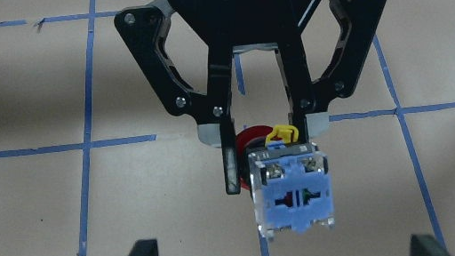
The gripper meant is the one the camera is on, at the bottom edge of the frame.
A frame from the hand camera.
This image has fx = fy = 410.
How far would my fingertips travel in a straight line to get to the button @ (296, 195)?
About 0.026 meters.
